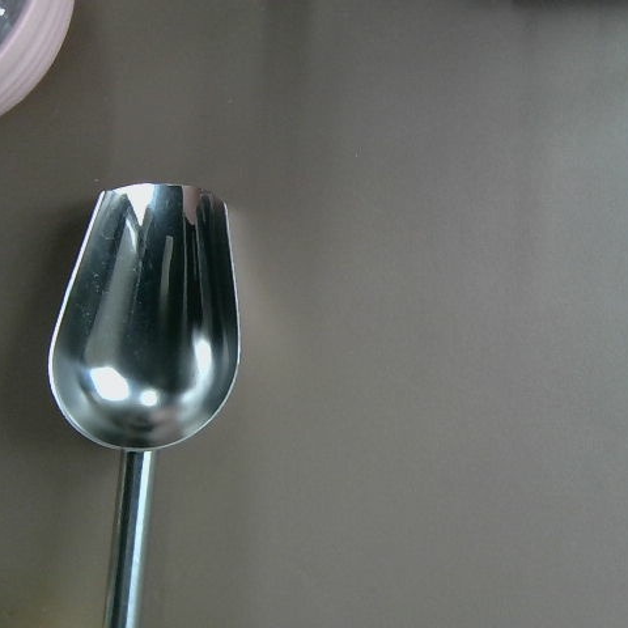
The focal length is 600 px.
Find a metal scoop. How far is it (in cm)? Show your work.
Position in the image: (143, 329)
Opposite edges: (48, 377), (206, 424)
Apparent span = √((206 − 48)² + (424 − 377)²) = 165 px
True span ≈ 8.6 cm
Depth = focal length × true span / apparent span = 600 × 8.6 / 165 = 31.3 cm
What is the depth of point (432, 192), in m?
0.355
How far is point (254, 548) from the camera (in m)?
0.358
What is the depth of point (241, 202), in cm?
35.5
